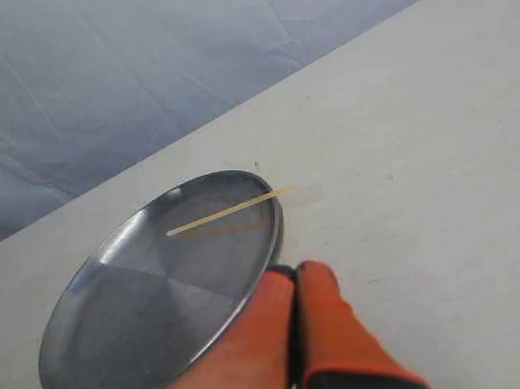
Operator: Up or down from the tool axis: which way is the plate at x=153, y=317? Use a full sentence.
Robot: In the gripper's own frame, the vertical direction toward the plate at x=153, y=317 is down.
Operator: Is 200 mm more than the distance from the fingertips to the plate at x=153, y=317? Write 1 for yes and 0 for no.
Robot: 0
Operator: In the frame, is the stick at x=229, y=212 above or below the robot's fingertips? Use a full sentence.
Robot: In the frame, the stick at x=229, y=212 is above the robot's fingertips.
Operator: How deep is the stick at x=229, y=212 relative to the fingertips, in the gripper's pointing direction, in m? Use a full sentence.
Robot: In the pointing direction, the distance still to close between the jaws and the stick at x=229, y=212 is 0.342 m.
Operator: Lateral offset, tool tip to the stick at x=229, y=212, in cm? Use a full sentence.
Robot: To line the gripper up with the stick at x=229, y=212, it needs to move 6.6 cm to the left.
